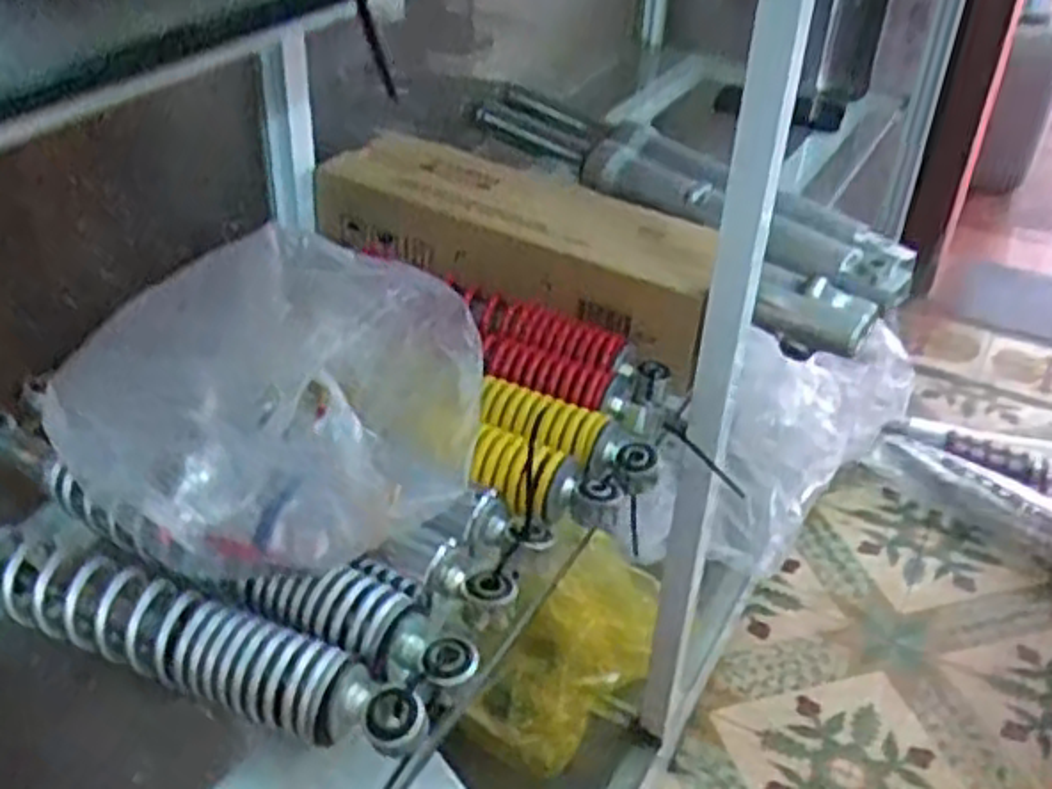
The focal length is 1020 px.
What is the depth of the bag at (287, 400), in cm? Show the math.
Edge pixels: (38, 402), (480, 400)
Real span: about 23.7 cm
Apparent span = sqrt((480 - 38)^2 + (402 - 400)^2) = 442 px
Depth = focal length * real span / apparent span = 1020 * 23.7 / 442 = 54.7 cm
